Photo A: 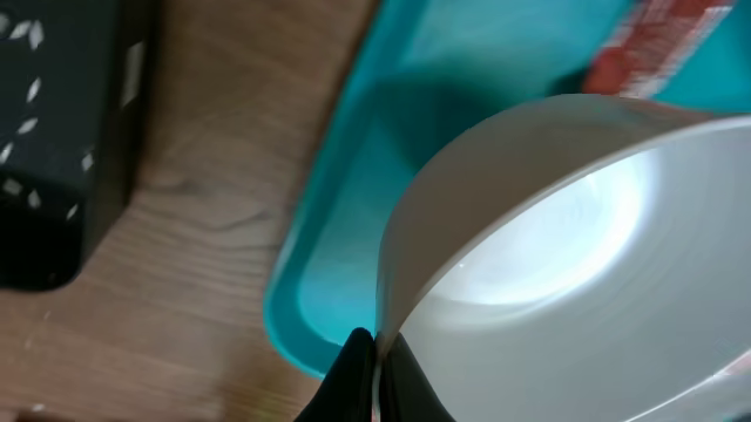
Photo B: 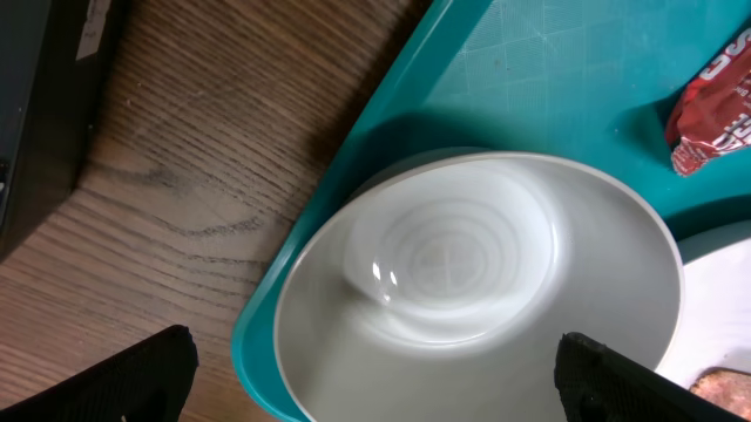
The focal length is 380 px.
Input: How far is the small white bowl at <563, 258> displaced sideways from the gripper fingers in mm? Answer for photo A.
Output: right: 71
